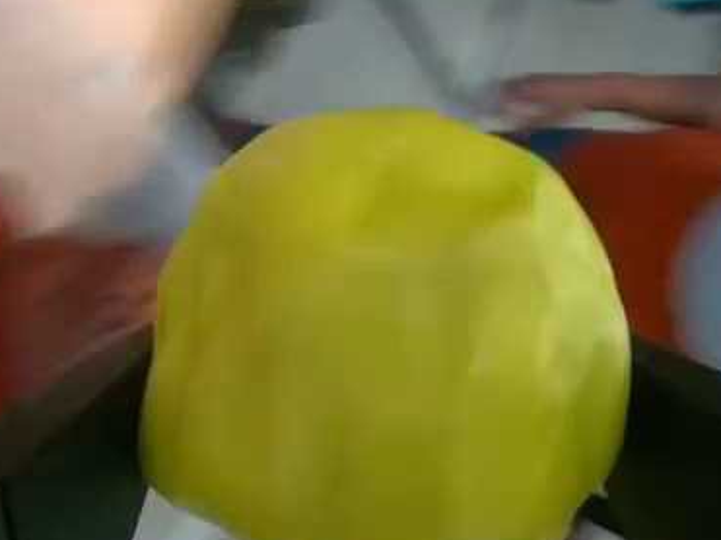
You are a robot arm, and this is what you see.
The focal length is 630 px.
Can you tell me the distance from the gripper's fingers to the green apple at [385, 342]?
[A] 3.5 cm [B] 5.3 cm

A

